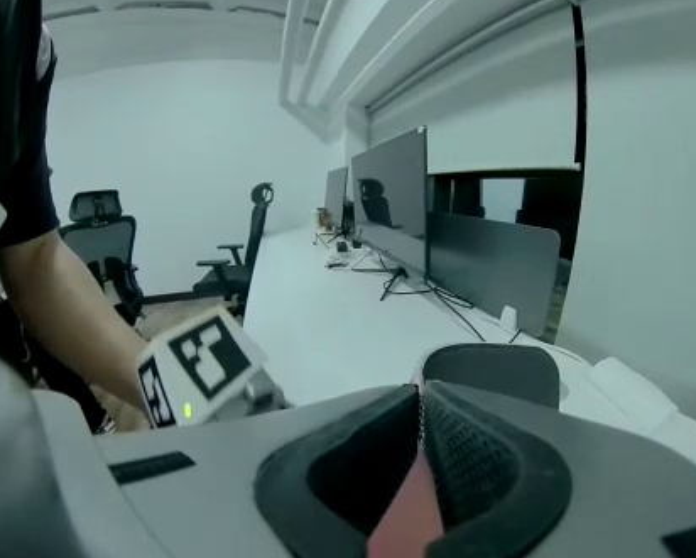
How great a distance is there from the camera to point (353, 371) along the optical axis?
0.478 meters

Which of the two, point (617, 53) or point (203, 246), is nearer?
point (617, 53)

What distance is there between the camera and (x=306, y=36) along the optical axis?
6.971 ft

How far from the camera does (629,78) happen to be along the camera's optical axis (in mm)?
262

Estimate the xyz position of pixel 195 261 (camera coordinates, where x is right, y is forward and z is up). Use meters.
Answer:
(-1.635, 2.678, 0.163)

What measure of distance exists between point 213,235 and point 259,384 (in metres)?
2.833

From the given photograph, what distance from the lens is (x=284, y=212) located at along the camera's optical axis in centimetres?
270.1

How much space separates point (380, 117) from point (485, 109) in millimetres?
1157

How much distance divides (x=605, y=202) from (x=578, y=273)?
0.737 ft

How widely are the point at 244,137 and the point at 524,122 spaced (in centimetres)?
260.8

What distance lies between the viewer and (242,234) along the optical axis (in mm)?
2693

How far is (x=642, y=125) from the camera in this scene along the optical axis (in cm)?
27.4

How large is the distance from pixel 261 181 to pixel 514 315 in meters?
2.678

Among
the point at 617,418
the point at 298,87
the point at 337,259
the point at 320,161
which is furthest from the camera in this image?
the point at 320,161

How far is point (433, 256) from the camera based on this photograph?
2.602 feet

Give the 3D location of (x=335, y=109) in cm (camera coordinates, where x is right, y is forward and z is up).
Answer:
(-19.9, 218.6, 160.0)

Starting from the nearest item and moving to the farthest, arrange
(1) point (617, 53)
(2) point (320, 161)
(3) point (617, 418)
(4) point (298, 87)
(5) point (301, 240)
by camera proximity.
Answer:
(3) point (617, 418) → (1) point (617, 53) → (5) point (301, 240) → (4) point (298, 87) → (2) point (320, 161)

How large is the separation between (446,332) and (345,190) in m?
1.121

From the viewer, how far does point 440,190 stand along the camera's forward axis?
4.193 feet

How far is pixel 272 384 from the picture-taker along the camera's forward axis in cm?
20.8

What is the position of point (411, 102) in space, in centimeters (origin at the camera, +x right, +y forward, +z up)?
(32.8, 130.1, 107.0)

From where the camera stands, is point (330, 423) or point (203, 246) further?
point (203, 246)

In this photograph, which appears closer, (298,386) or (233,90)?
(298,386)
